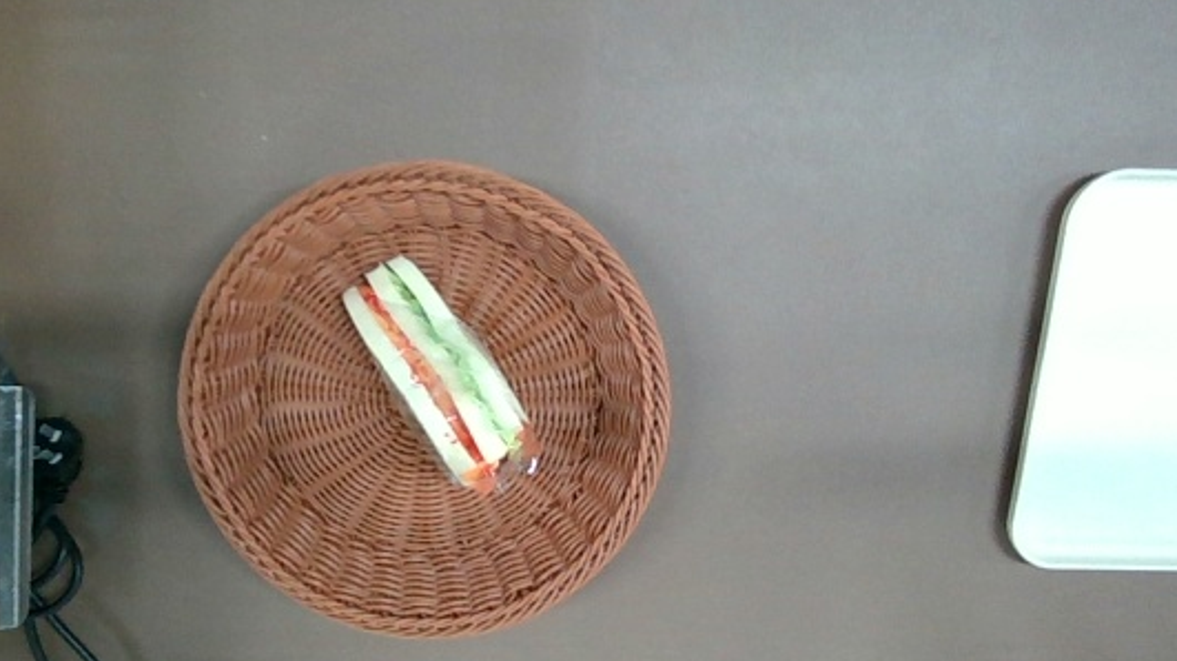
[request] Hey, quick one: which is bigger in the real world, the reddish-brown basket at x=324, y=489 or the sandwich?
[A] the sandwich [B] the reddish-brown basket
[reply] B
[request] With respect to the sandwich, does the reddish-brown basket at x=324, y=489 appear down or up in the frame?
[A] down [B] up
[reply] A
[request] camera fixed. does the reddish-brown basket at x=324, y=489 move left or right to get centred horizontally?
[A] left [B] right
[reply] B
